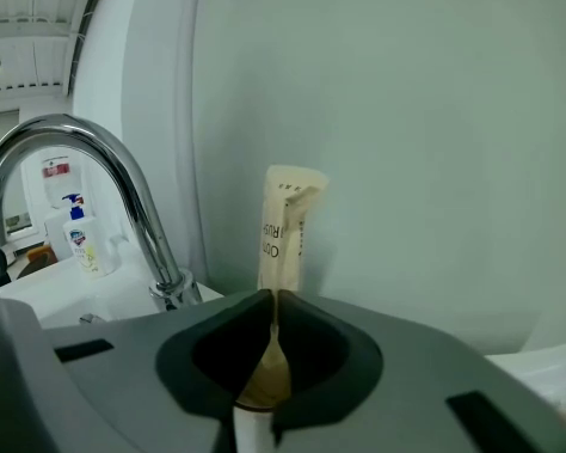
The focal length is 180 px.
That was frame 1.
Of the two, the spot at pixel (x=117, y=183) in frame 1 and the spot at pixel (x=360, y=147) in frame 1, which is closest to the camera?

The spot at pixel (x=117, y=183) in frame 1.

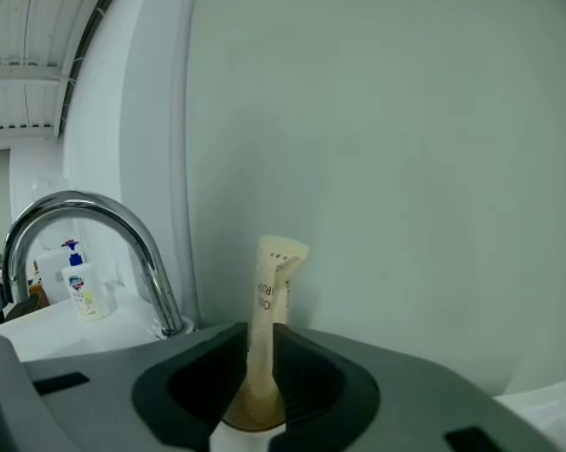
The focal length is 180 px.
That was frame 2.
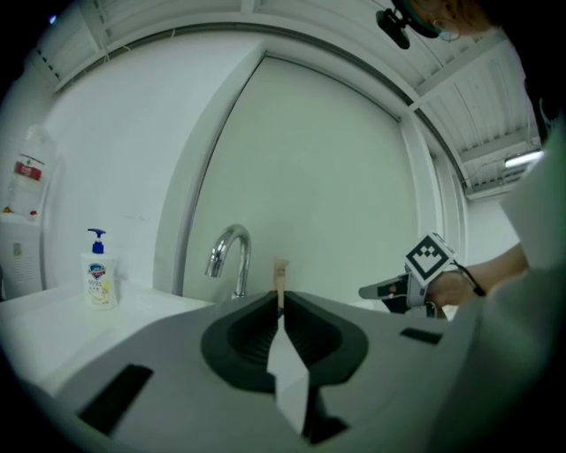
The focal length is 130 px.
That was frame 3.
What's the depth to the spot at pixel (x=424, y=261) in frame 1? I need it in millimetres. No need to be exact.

228 mm.

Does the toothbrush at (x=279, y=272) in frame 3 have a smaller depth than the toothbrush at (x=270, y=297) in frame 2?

No.

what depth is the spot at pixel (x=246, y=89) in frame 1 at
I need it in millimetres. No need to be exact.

265 mm.

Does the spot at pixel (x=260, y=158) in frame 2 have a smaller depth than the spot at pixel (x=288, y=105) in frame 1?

No.

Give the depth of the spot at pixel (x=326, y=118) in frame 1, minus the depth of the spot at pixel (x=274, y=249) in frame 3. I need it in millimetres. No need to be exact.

-295 mm.

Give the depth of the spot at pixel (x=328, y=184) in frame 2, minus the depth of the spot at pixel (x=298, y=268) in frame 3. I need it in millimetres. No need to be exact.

-259 mm.

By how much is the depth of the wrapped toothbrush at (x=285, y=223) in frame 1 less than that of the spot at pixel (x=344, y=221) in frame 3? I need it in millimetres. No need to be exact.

507 mm.

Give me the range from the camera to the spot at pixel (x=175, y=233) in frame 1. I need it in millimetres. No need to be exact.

402 mm.

